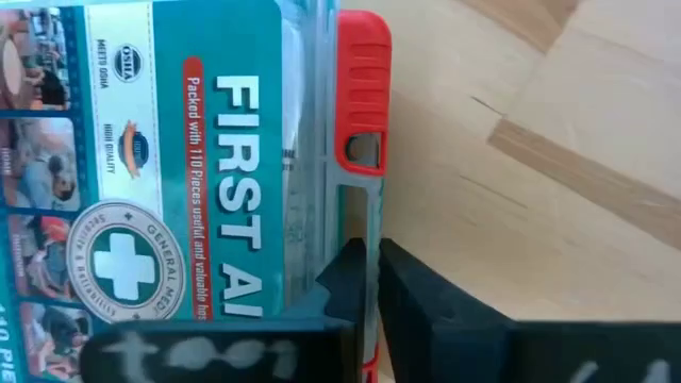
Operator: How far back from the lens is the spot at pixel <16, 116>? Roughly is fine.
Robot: I'd say 0.09 m.
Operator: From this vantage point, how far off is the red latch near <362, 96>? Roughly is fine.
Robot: I'd say 0.09 m.
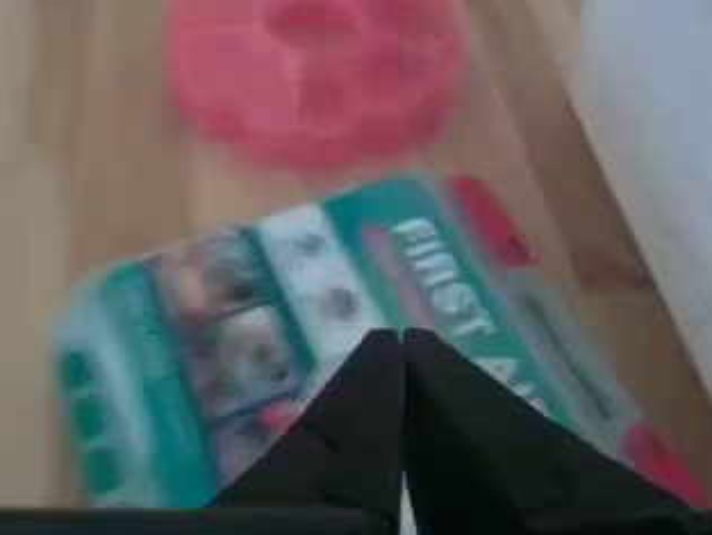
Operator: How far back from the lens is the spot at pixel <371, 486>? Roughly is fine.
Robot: I'd say 0.06 m.
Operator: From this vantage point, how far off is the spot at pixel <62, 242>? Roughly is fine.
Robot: I'd say 0.27 m.
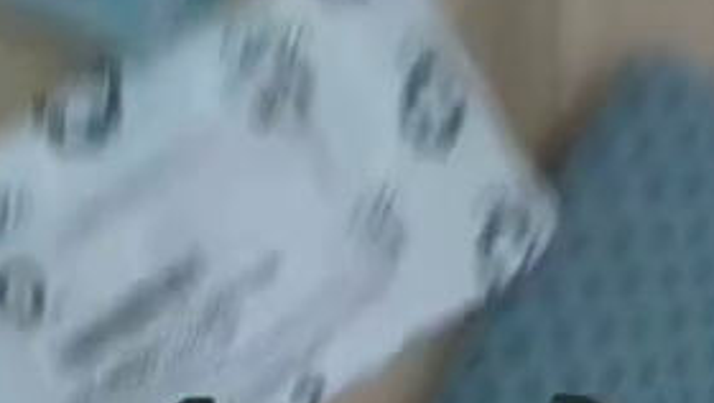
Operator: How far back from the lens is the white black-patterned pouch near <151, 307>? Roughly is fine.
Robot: I'd say 0.21 m.
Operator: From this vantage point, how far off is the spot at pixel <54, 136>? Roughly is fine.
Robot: I'd say 0.20 m.
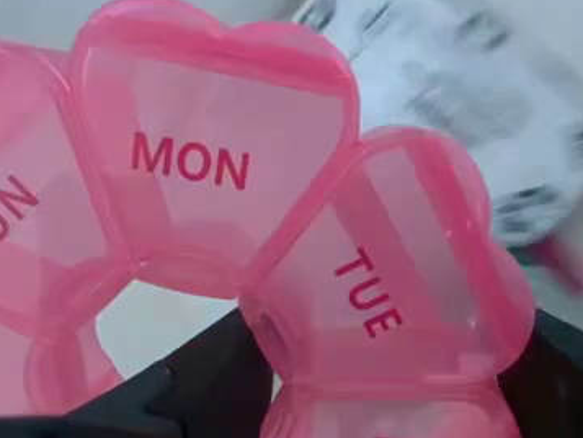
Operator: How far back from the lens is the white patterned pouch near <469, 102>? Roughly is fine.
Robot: I'd say 0.25 m.
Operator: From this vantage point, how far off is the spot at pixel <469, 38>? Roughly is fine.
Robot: I'd say 0.26 m.
